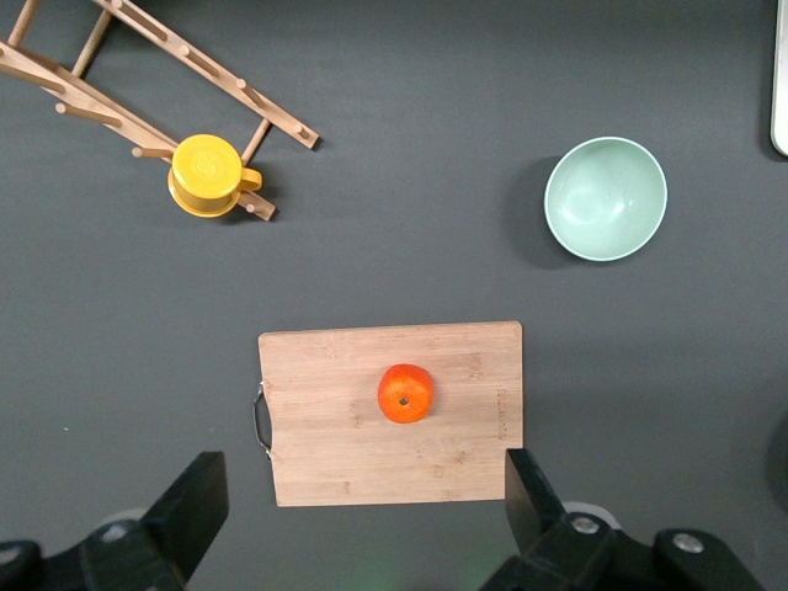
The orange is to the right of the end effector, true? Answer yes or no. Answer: Yes
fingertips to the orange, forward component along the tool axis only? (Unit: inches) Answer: Approximately 15.2in
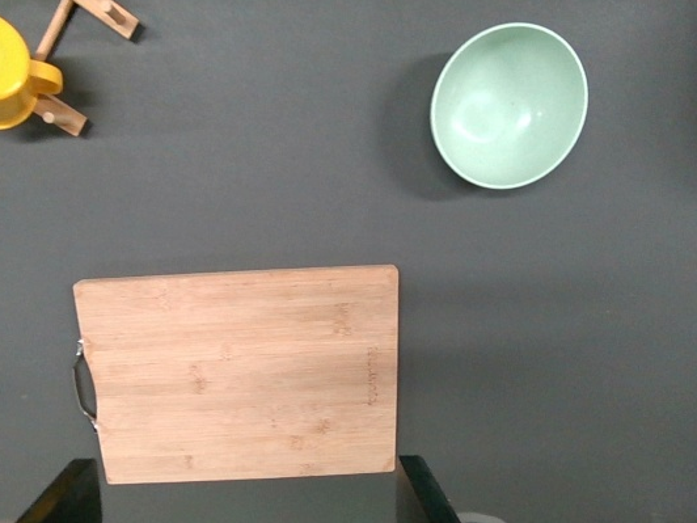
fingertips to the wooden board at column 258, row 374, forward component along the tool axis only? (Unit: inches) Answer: Approximately 14.8in
